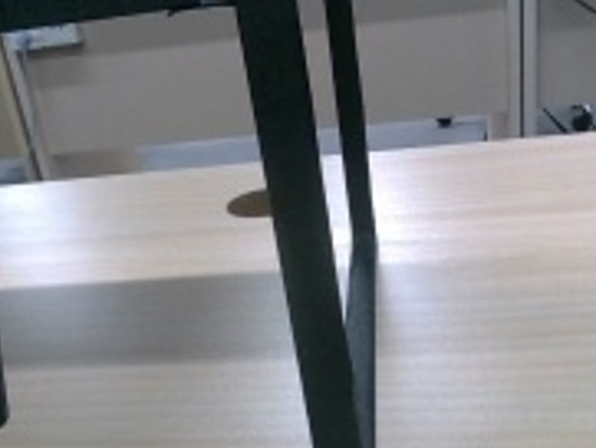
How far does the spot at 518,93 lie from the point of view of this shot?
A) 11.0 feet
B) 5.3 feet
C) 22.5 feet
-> B
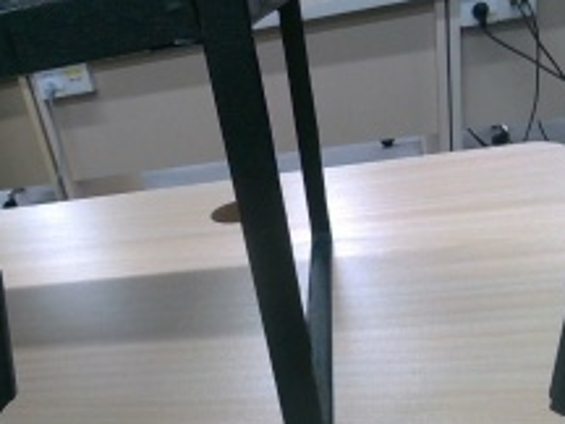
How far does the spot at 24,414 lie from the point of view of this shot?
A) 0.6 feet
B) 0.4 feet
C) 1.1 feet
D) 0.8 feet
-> D
